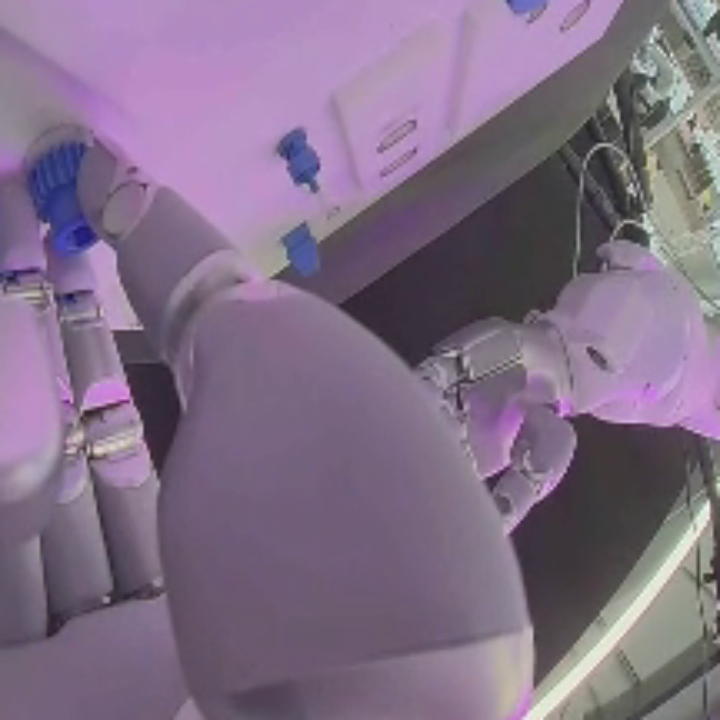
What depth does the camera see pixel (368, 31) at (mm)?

Looks like 148 mm.

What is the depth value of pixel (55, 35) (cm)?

The depth is 6.0 cm.

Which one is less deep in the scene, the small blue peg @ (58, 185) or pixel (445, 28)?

Pretty sure it's the small blue peg @ (58, 185).

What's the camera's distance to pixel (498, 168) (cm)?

53.1 cm from the camera.

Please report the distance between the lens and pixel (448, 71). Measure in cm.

About 21.2 cm from the camera.

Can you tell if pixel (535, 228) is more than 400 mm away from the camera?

yes

